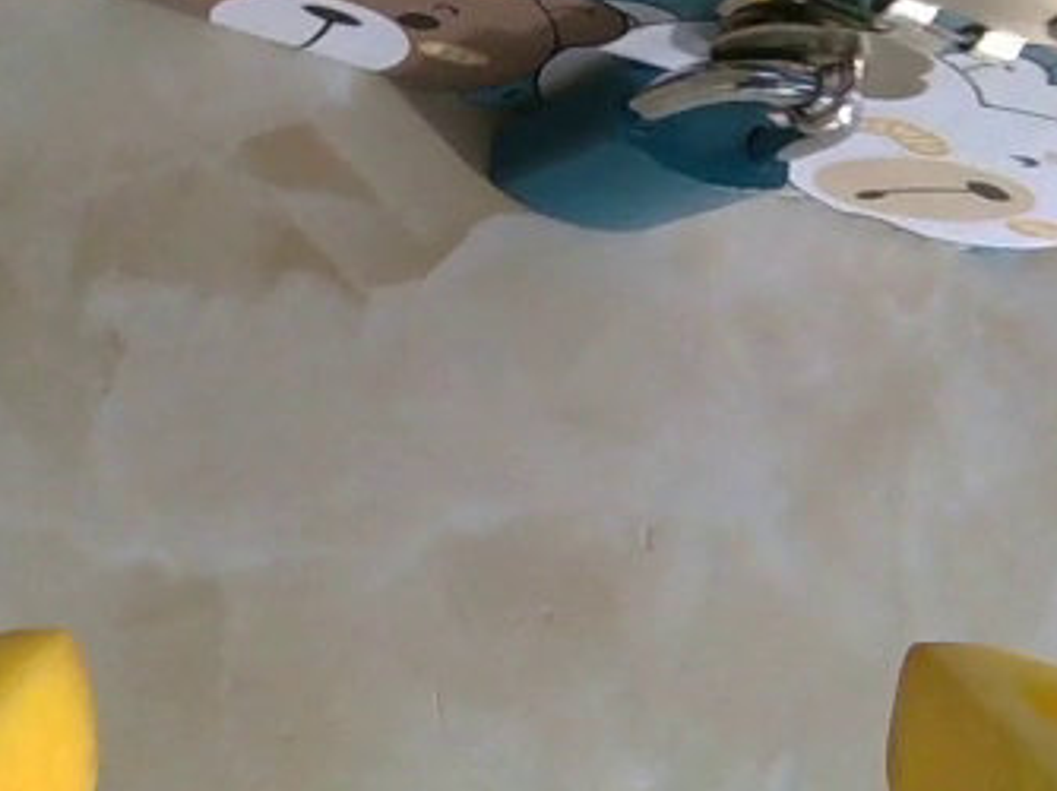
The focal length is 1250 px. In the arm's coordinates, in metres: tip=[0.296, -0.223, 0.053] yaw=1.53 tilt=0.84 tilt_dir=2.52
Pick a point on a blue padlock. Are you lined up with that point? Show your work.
Blue padlock: pixel (637, 150)
Going straight down, the gripper lands at: (290, 655)
Offset right in the picture ≈ 0.026 m
Offset up in the picture ≈ 0.051 m
Picture right, in the arm's axes = (cos(yaw), sin(yaw)) = (cos(1.53), sin(1.53)) = (0.041, 0.999)
Picture up, in the arm's axes = (-sin(yaw), cos(yaw)) = (-0.999, 0.041)
Move = offset right × picture right + offset up × picture up = 0.026 × (0.041, 0.999) + 0.051 × (-0.999, 0.041) = (-0.050, 0.028) m
New position = tip + move = (0.296, -0.223) + (-0.050, 0.028) = (0.246, -0.195) m
Distance to move = √((-0.050)² + 0.028²) = 0.057 m
Lined up (within 0.02 m)? 0.057 ≥ 0.02, so no
